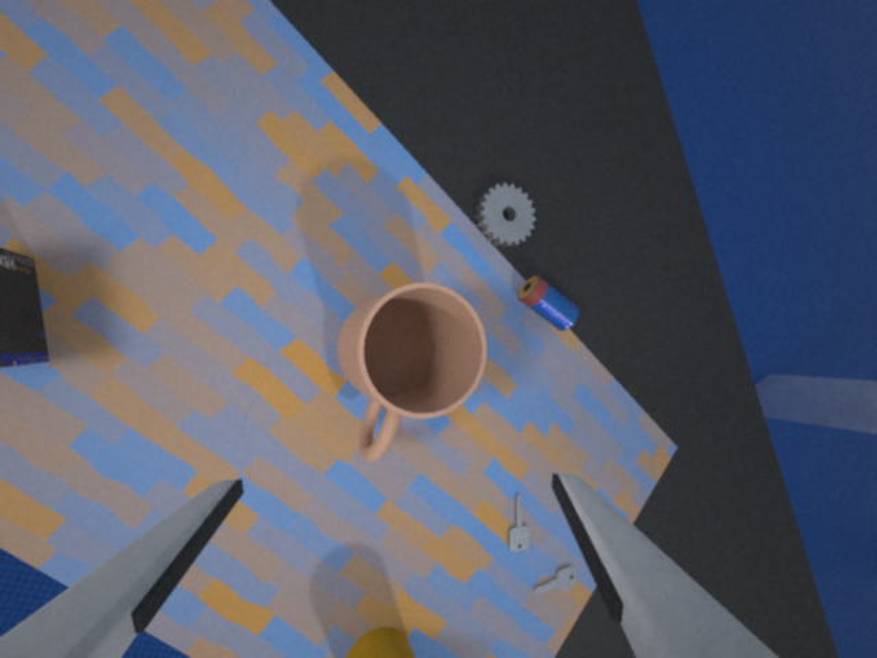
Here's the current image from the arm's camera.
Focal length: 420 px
The mug within 570 millimetres of the fingers' ends? (Y/N)
Answer:
Y.
How much should the claw move across and up or down to aim at the key near (518, 531) in millimetres?
Answer:
right 82, down 193
In the picture from the camera on the wrist, what's the up/down difference between the point at (111, 48) and the gripper's direction line in millimetres?
Answer:
up 176
Quick one: in the hand's frame, is the key near (559, 580) up or down from the tool line, and how far in millimetres?
Answer:
down 245
Camera view: the point at (111, 48) left or right of the gripper?
Answer:
left
Figure out whether the key near (559, 580) lies left or right of the hand.
Answer:
right
